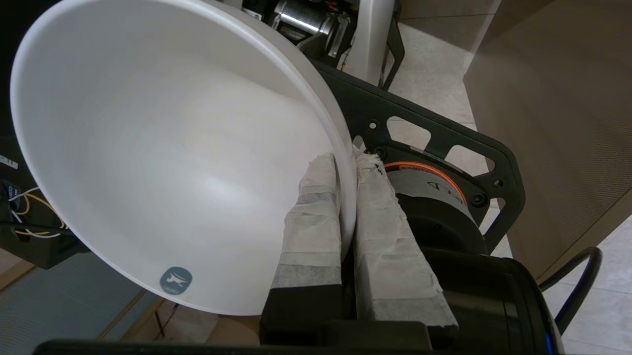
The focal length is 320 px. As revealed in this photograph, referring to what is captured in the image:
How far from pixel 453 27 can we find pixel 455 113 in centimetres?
27.7

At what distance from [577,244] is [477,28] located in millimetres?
867

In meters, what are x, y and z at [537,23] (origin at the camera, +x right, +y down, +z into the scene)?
(0.372, -0.266, 0.536)

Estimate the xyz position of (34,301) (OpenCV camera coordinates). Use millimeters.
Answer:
(-1238, 533, 1364)

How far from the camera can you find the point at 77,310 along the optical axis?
1.438 meters

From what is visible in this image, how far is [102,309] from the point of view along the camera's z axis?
1.499 metres

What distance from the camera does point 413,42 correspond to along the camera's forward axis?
1.010 meters

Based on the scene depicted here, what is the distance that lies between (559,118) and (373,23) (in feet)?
1.708

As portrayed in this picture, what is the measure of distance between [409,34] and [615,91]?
805 millimetres

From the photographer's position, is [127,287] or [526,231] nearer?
[526,231]

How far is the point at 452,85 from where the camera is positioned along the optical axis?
1.048 m

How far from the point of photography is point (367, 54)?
0.806 m

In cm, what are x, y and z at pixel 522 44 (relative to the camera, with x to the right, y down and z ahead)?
(37.0, -24.6, 57.2)

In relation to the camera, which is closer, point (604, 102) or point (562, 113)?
point (604, 102)

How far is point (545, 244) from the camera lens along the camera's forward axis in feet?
1.027

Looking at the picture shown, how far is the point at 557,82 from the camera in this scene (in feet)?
1.317

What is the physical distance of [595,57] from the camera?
337 mm

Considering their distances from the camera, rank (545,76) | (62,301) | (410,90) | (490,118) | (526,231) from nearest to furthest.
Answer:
(526,231), (545,76), (490,118), (410,90), (62,301)

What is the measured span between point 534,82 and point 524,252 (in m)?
0.269

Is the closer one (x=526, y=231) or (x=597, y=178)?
(x=597, y=178)

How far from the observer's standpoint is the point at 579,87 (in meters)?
0.347

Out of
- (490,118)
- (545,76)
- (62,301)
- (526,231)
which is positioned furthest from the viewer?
(62,301)

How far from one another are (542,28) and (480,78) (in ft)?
0.920
